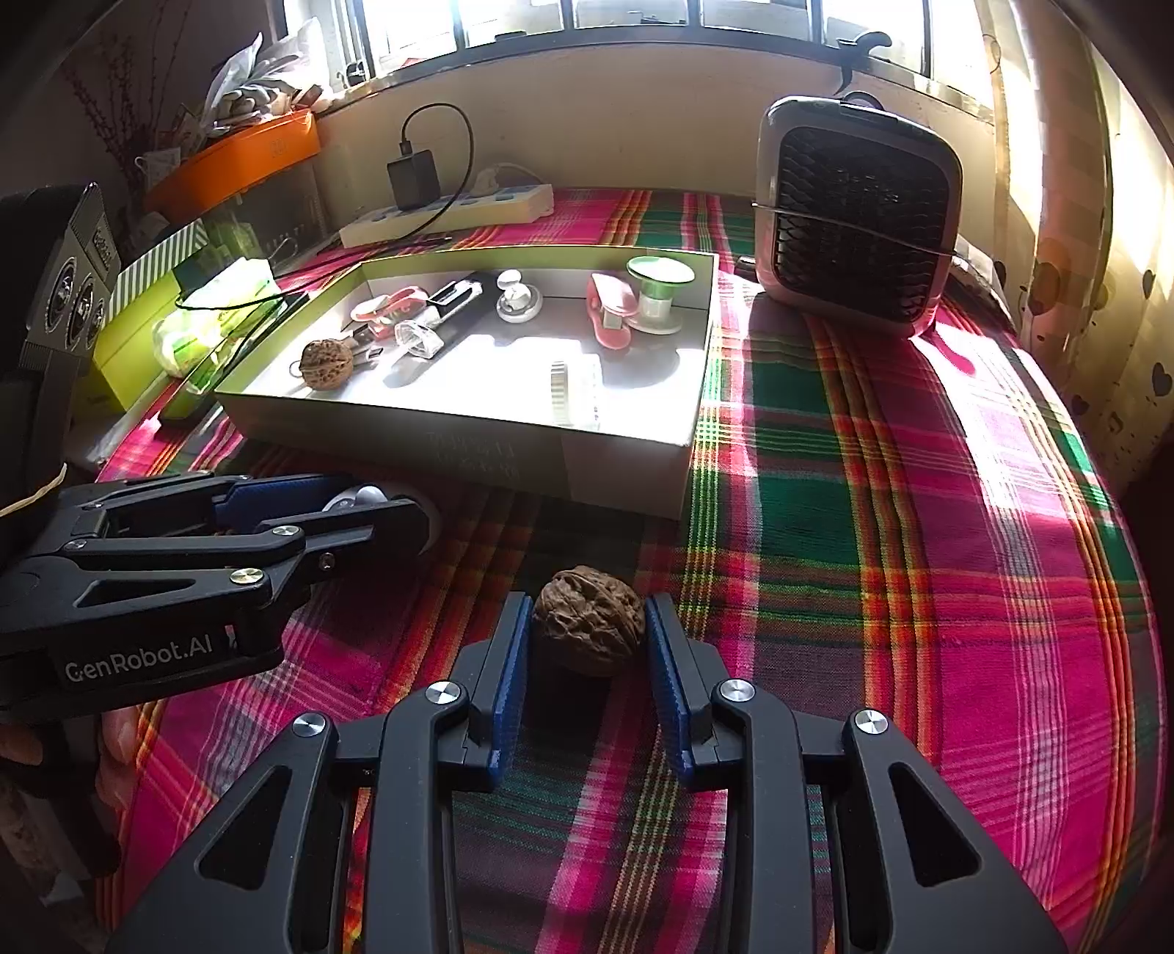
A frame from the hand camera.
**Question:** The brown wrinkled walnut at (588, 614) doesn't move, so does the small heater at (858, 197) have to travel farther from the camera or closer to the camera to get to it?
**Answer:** closer

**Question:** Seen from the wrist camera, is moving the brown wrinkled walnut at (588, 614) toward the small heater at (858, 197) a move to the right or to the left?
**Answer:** right

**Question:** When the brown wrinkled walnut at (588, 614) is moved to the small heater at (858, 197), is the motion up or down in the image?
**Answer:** up

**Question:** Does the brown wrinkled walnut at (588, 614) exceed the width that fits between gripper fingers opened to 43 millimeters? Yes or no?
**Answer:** no

